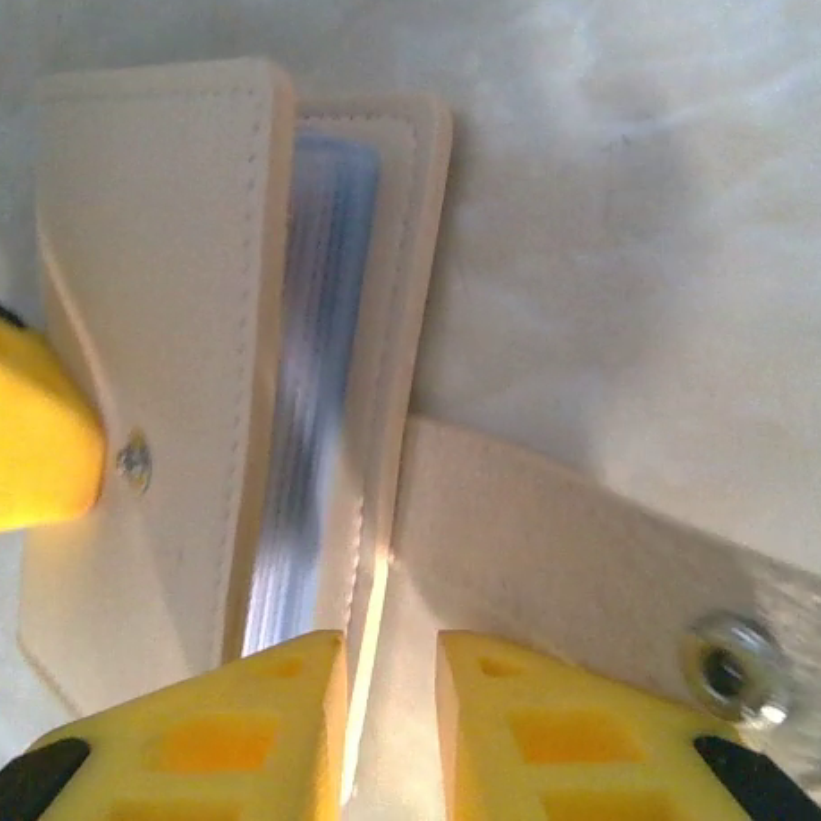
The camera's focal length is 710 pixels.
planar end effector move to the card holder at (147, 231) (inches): left 1.3, then up 2.0
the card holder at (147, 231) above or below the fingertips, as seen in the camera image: above
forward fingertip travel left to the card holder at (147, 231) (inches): 1.2
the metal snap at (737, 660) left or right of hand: right
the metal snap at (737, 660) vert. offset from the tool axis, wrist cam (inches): up 0.6
